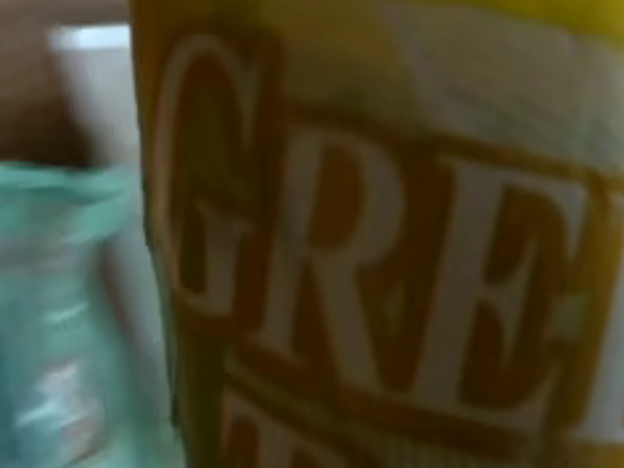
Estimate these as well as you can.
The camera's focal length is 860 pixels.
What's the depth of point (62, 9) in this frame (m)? 0.311 m.
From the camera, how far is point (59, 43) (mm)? 313 mm.
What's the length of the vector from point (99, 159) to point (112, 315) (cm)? 5.8 cm.
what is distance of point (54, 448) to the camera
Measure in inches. 11.8 in.
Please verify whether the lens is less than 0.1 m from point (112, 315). No.
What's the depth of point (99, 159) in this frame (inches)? 12.6 in.
